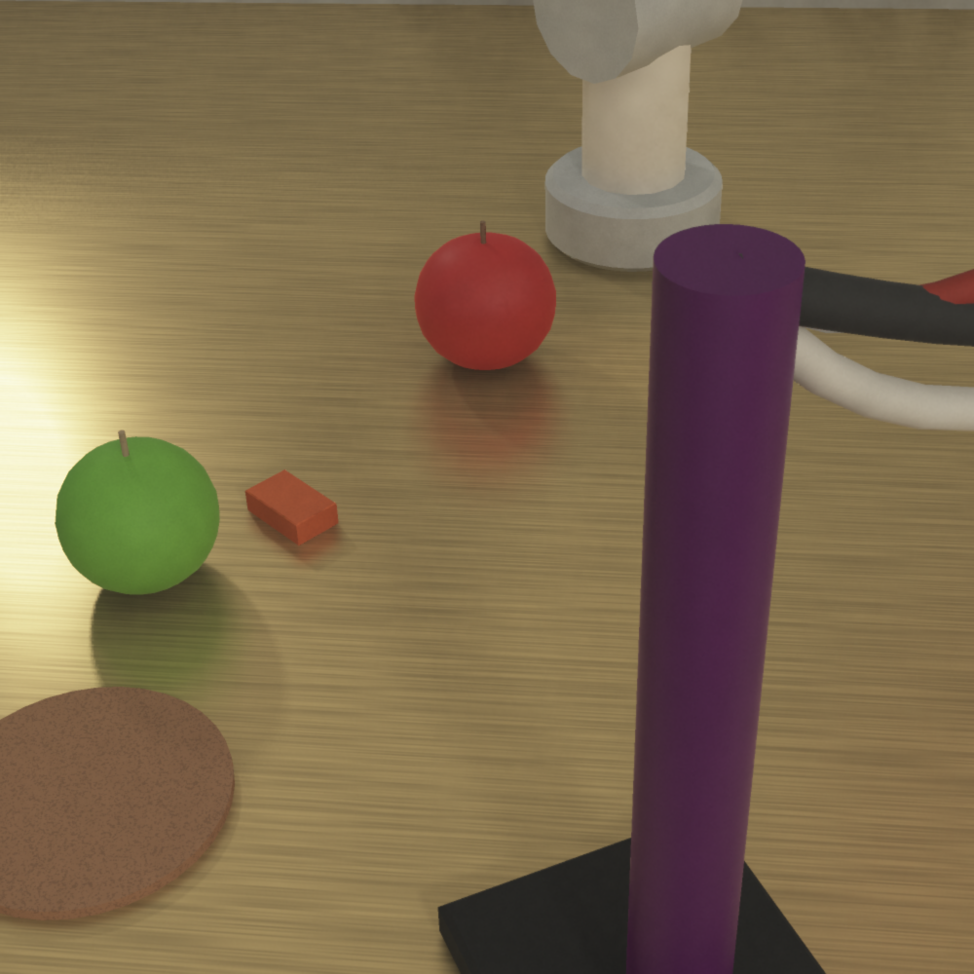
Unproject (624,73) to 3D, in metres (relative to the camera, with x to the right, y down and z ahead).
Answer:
(0.064, -0.193, 0.735)

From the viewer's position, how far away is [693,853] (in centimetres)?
36.8

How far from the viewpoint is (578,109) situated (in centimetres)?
95.9

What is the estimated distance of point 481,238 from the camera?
2.279 ft

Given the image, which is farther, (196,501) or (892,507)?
(892,507)

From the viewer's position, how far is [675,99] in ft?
2.50

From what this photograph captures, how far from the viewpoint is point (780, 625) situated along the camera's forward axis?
576mm

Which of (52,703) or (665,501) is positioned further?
(52,703)

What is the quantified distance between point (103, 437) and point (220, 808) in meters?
0.23

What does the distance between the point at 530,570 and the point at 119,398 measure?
22.3 centimetres

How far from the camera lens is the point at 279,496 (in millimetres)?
631

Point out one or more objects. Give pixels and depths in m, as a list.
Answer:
- block (291, 506): 0.625 m

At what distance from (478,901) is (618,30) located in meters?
0.42

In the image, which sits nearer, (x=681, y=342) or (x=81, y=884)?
(x=681, y=342)

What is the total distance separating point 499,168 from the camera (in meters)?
0.90

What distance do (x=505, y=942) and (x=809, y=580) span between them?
0.691ft

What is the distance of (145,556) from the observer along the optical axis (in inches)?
22.40

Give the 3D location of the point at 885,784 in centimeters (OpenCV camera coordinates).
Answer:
(13.0, 9.7, 51.2)
